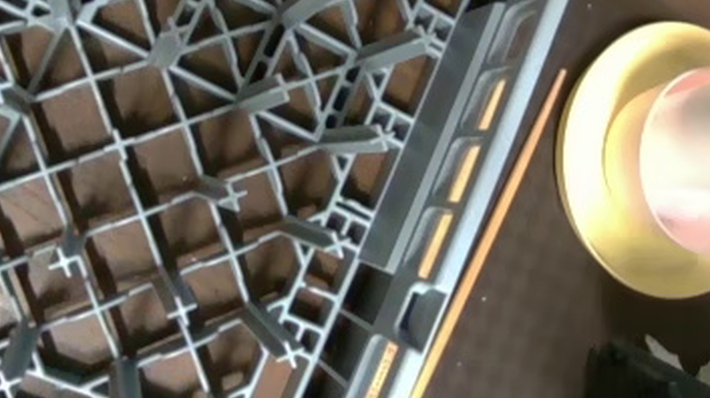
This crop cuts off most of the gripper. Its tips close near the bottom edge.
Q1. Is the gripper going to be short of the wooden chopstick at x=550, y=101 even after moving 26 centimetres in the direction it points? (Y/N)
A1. Y.

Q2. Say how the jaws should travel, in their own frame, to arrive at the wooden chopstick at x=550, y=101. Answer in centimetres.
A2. Go 17.5 centimetres to the right, 8.8 centimetres down and 32.9 centimetres forward.

